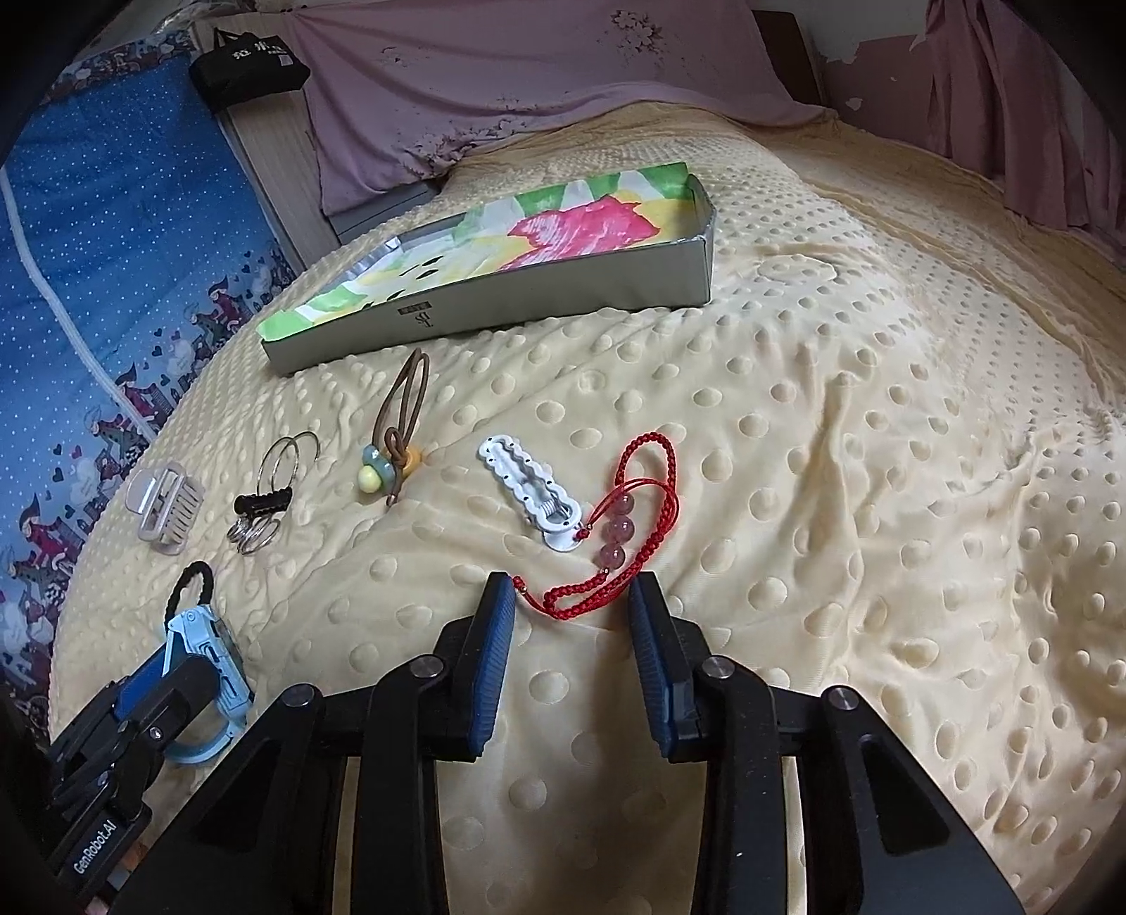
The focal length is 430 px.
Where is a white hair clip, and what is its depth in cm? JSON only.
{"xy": [528, 493], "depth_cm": 13.6}
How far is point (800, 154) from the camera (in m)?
0.654
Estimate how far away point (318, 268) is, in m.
0.577
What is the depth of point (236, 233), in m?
0.783
